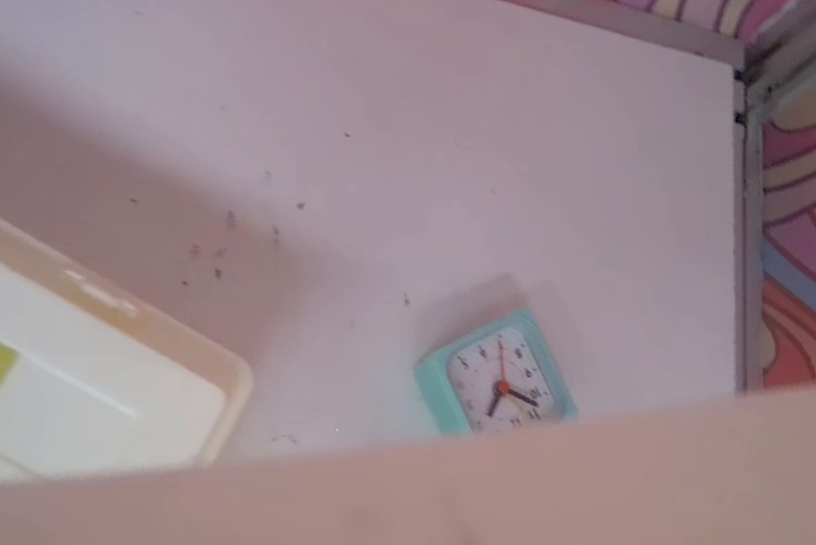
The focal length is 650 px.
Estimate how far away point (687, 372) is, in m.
0.392
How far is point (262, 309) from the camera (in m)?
0.332
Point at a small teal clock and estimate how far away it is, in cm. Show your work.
Position in the image: (488, 381)
Opposite edges: (433, 416), (554, 360)
Size in pixels = √((554 − 433)² + (416 − 360)²) = 133 px
True size ≈ 6.8 cm
Depth = focal length × true size ÷ size in pixels = 650 × 6.8 ÷ 133 = 33.2 cm
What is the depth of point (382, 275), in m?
0.352
